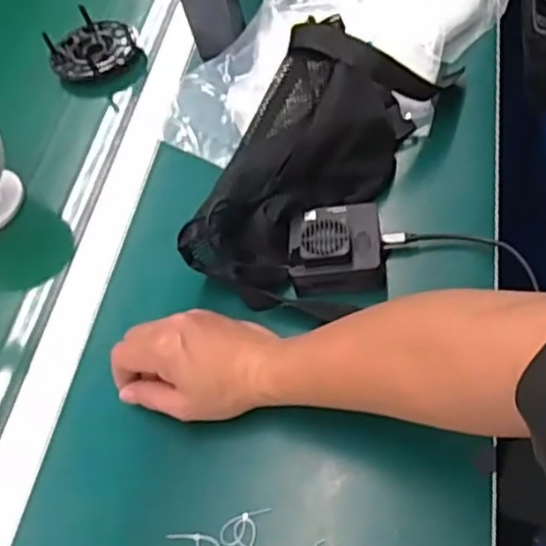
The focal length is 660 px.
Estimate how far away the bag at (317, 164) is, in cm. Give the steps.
Edges: (392, 60), (253, 309)
Real size ≈ 25.7 cm
Size in pixels = √((392 − 253)² + (309 − 60)²) = 285 px
Depth = focal length × real size / size in pixels = 660 × 25.7 / 285 = 59.5 cm
